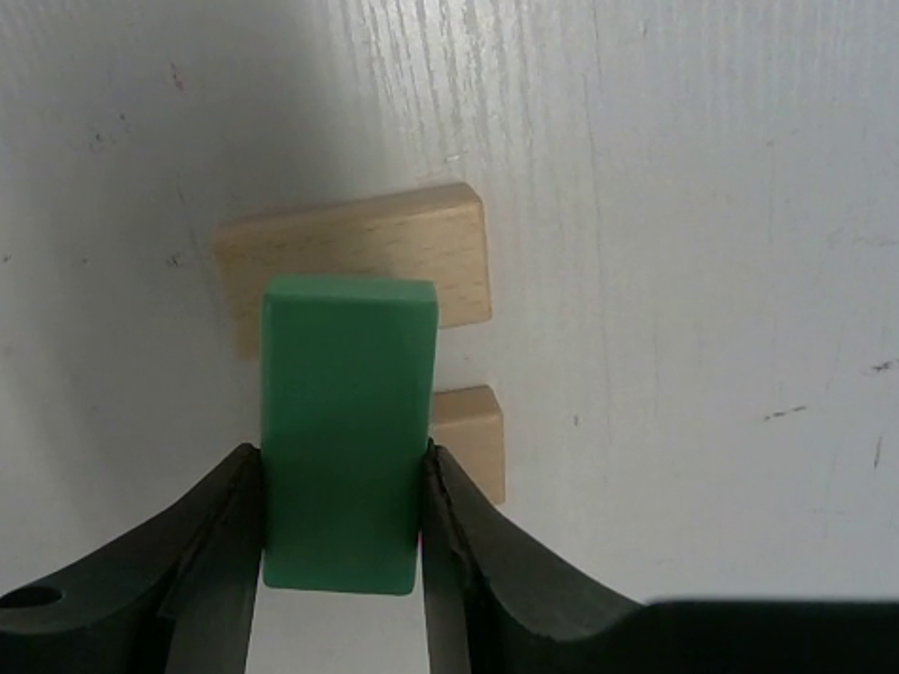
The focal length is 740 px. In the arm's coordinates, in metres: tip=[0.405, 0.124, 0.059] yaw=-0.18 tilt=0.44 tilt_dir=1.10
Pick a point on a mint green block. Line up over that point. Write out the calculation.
Mint green block: at (345, 426)
Spot straight below the gripper: (341, 453)
Gap right in the image ≈ 0.000 m
Gap up in the image ≈ 0.013 m
Image right, in the arm's axes = (cos(yaw), sin(yaw)) = (cos(-0.18), sin(-0.18)) = (0.984, -0.179)
Image up, in the arm's axes = (-sin(yaw), cos(yaw)) = (0.179, 0.984)
Move = gap right * image right + gap up * image up = 0.000 * (0.984, -0.179) + 0.013 * (0.179, 0.984) = (0.002, 0.013) m
Goal = tip + move = (0.405, 0.124) + (0.002, 0.013) = (0.407, 0.137) m
Length of the move = sqrt(0.002^2 + 0.013^2) = 0.013 m
Lined up already (within 0.02 m)? 0.013 < 0.02, so yes
